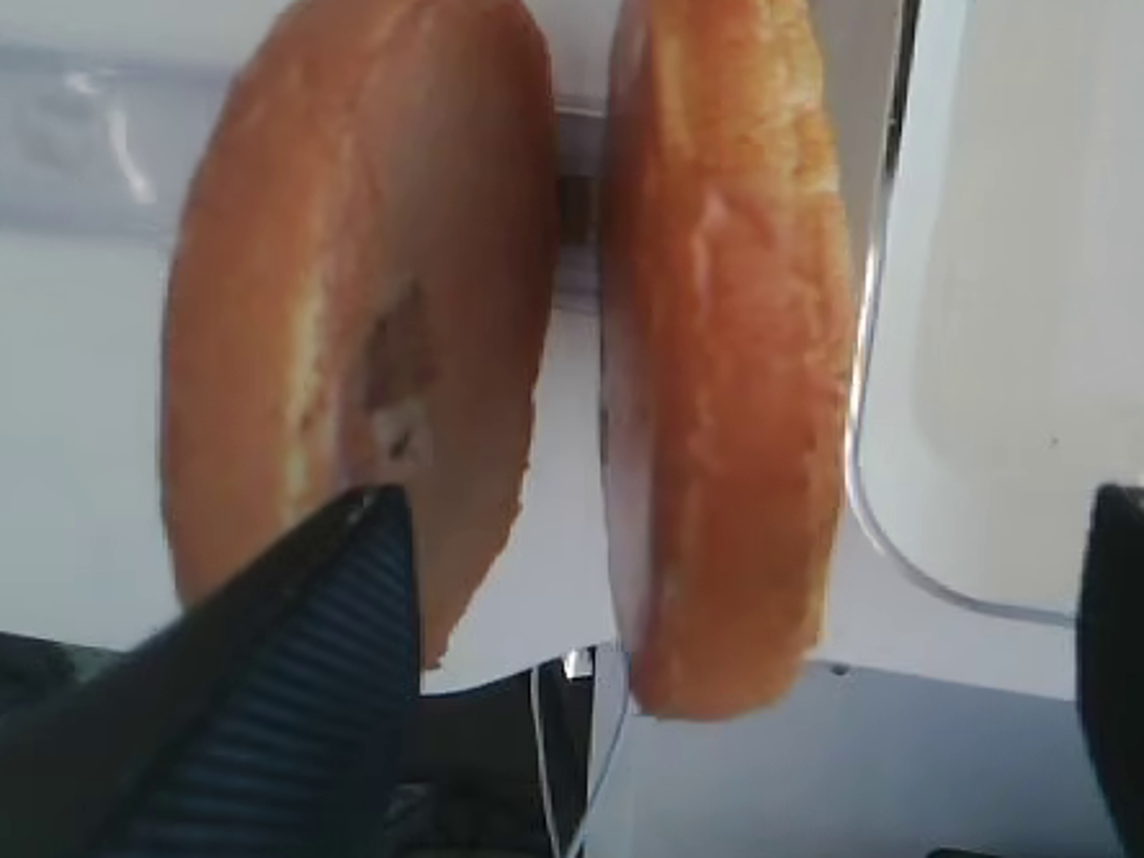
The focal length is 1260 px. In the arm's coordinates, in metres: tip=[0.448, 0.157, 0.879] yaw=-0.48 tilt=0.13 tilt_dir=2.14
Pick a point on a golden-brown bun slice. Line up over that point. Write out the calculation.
Golden-brown bun slice: pixel (725, 243)
Where the gripper would land: (748, 535)
Offset right in the image ≈ -0.003 m
Offset up in the image ≈ 0.028 m
Image right, in the arm's axes = (cos(yaw), sin(yaw)) = (cos(-0.48), sin(-0.48)) = (0.887, -0.462)
Image up, in the arm's axes = (-sin(yaw), cos(yaw)) = (0.462, 0.887)
Move = offset right * image right + offset up * image up = -0.003 * (0.887, -0.462) + 0.028 * (0.462, 0.887) = (0.010, 0.026) m
Target = tip + move = (0.448, 0.157) + (0.010, 0.026) = (0.458, 0.183) m
Distance to move = sqrt(0.010^2 + 0.026^2) = 0.028 m
Lined up before the move (within 0.02 m)? 0.028 >= 0.02, so no
